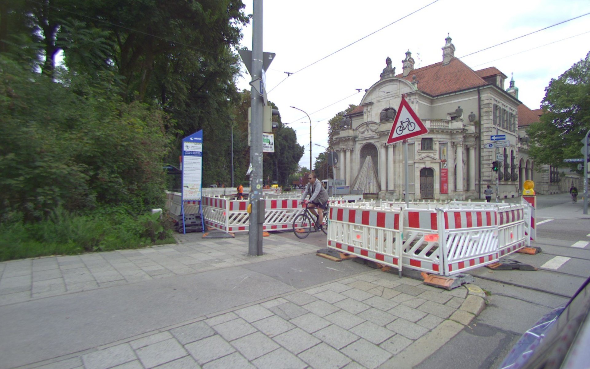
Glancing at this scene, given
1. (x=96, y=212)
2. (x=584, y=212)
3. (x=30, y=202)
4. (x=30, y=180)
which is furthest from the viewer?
(x=584, y=212)

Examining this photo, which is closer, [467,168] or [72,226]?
[72,226]

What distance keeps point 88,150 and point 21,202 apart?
1.83m

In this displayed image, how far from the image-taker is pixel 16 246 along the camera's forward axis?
5.83m

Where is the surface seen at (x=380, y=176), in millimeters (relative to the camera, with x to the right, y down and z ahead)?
(10056, -476, 34350)

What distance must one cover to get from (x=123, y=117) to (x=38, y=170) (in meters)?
4.59

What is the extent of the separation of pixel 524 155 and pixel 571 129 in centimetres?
2377

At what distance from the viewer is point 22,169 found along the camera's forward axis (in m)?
6.33

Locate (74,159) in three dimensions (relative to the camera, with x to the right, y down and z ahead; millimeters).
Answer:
(-5855, -555, 8240)

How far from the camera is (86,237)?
6572 mm

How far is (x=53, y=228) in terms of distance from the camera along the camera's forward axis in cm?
645

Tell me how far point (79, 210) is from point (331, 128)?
73.0 metres

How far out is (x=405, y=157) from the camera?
32451 mm

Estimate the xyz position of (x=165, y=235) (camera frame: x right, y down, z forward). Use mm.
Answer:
(-3387, 1409, 8217)

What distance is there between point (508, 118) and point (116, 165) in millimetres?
43501

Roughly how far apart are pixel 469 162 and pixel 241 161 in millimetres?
36731

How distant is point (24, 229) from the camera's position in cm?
588

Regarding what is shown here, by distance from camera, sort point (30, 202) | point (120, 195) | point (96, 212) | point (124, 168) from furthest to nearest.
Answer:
point (124, 168), point (120, 195), point (96, 212), point (30, 202)

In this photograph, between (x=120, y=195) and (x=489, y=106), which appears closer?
(x=120, y=195)

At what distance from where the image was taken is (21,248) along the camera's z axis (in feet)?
19.2

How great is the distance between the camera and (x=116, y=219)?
7811 mm

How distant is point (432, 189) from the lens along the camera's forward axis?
31.7 meters

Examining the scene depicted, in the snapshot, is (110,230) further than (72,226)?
Yes
